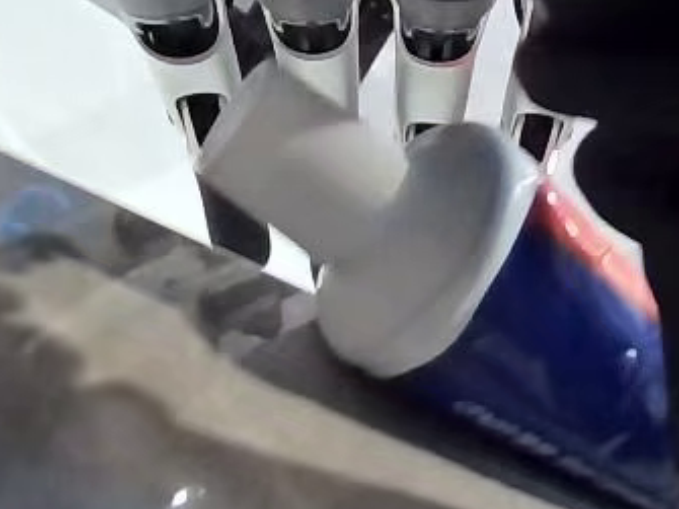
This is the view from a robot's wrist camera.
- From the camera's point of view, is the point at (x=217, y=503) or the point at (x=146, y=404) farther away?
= point at (x=146, y=404)
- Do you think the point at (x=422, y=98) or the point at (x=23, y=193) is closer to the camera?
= point at (x=23, y=193)
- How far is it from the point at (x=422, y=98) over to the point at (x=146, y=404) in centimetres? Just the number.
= 9.1
